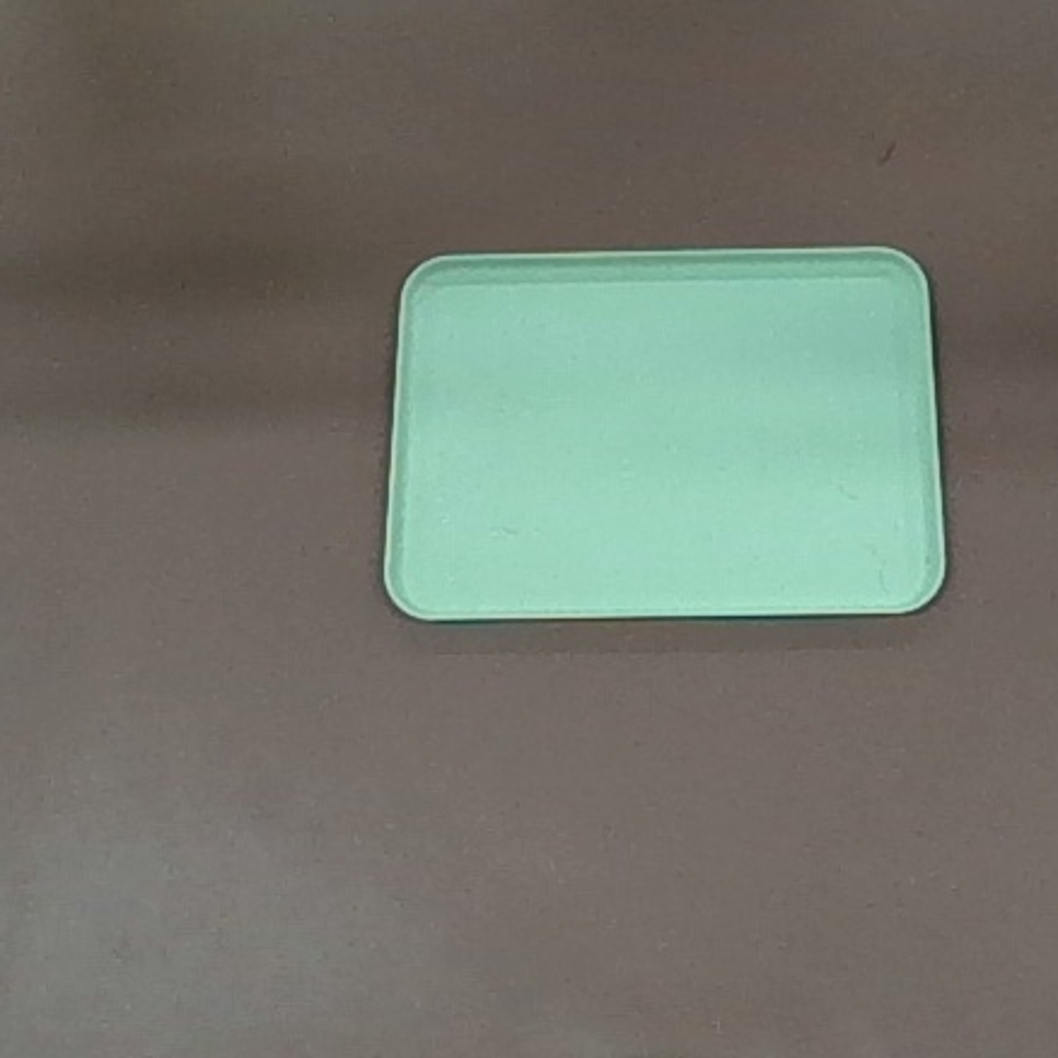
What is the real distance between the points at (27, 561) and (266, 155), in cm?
34.4
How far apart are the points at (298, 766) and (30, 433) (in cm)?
31.6
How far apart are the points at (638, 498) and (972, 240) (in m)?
0.315
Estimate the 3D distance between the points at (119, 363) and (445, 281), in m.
0.243
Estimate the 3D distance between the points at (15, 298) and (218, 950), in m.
0.496
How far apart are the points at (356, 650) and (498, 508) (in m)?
0.135
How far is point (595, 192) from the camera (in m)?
1.195
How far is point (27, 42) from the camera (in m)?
1.255
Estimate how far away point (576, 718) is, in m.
1.058
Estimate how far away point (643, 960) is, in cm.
100.6
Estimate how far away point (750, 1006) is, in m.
0.990
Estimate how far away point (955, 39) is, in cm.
123.8
